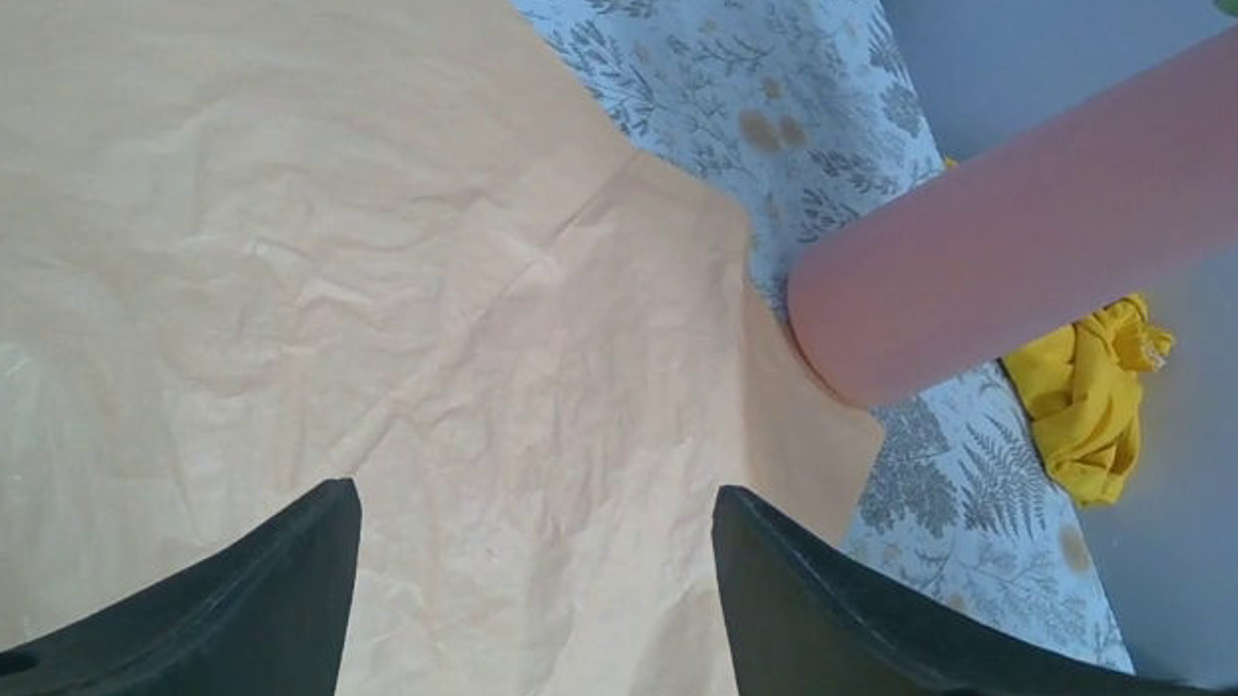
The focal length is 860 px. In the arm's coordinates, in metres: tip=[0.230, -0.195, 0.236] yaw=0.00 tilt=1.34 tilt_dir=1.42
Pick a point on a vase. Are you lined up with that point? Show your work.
Vase: at (1185, 160)
Going straight down, the gripper lands at: (237, 653)
Gap right in the image ≈ 0.339 m
Gap up in the image ≈ 0.217 m
Image right, in the arm's axes = (cos(yaw), sin(yaw)) = (cos(0.00), sin(0.00)) = (1.000, 0.000)
Image up, in the arm's axes = (-sin(yaw), cos(yaw)) = (0.000, 1.000)
Move = gap right · image right + gap up · image up = 0.339 · (1.000, 0.000) + 0.217 · (0.000, 1.000) = (0.339, 0.217) m
Target = tip + move = (0.230, -0.195) + (0.339, 0.217) = (0.569, 0.022) m
Distance to move = √(0.339² + 0.217²) = 0.403 m
Lined up (within 0.02 m)? 0.403 ≥ 0.02, so no
